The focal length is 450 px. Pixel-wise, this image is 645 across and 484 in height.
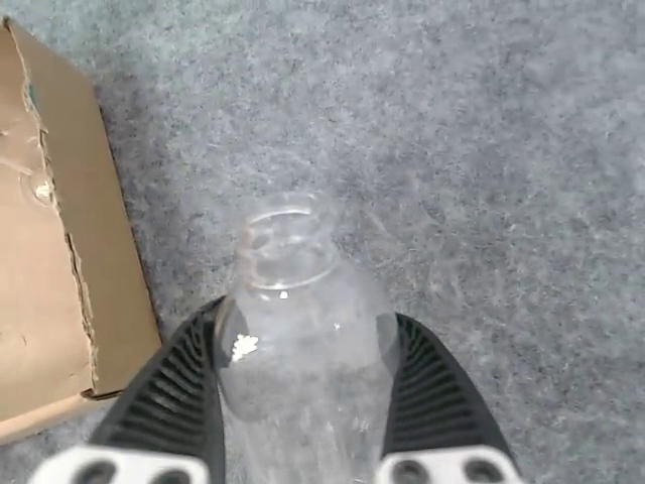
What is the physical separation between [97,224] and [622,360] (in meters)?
0.221

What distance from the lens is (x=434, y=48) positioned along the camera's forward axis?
218 millimetres

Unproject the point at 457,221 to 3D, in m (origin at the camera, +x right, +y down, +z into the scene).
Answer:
(0.055, -0.009, 0.200)

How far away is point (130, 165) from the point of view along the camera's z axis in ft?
0.777

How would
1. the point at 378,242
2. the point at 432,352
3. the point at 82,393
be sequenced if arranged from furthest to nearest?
the point at 378,242, the point at 82,393, the point at 432,352

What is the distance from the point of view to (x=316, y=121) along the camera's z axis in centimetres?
22.2

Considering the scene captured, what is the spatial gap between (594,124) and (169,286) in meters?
0.206

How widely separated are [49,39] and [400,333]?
27.0cm

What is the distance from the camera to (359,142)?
216 mm

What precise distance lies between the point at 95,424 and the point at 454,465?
19.1 centimetres

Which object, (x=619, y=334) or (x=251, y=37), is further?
(x=251, y=37)

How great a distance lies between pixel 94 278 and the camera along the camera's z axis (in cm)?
17.5

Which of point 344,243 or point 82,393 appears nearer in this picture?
point 82,393

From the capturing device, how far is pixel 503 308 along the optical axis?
189 millimetres

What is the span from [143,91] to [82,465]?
21.6 centimetres

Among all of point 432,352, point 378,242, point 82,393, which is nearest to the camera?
point 432,352

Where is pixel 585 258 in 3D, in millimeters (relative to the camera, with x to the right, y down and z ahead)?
(104, 7, 188)

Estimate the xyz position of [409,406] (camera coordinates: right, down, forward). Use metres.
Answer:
(0.016, 0.034, 0.095)

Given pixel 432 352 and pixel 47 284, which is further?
pixel 47 284

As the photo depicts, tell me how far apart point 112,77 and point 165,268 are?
0.114 m

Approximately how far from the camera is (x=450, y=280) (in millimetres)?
195

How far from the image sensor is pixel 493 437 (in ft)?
0.275

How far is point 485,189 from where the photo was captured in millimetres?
200
